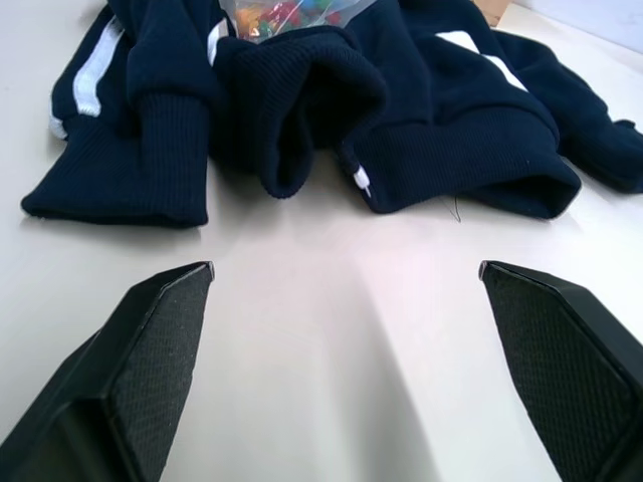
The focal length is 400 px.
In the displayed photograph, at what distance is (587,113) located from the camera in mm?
252

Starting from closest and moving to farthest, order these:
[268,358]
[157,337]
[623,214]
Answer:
[157,337] < [268,358] < [623,214]

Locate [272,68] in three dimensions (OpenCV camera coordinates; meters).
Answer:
(-0.014, -0.056, 0.130)

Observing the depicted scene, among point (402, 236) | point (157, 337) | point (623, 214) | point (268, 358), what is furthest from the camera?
point (623, 214)

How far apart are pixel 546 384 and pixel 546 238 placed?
0.498 feet

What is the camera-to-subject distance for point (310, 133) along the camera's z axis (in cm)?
16.5

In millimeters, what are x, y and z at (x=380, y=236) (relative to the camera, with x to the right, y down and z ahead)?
(28, -2, 175)

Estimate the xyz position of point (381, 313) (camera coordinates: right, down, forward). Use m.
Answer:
(0.024, 0.027, 0.148)

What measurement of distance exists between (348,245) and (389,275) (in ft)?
0.069

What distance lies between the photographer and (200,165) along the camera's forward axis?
0.148m

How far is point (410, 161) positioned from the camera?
18.8 cm

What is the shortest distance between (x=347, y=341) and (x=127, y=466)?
0.087m

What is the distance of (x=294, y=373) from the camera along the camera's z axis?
0.412 feet

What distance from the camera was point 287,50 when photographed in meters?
0.128

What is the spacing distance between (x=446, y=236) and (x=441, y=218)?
11 mm

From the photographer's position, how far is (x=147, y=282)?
0.077m

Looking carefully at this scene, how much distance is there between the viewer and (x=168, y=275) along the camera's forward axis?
83 mm

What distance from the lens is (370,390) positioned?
0.127 meters

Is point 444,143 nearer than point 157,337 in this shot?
No

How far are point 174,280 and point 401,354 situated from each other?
0.291 ft

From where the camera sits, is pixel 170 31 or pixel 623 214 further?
pixel 623 214

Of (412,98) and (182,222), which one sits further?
(412,98)
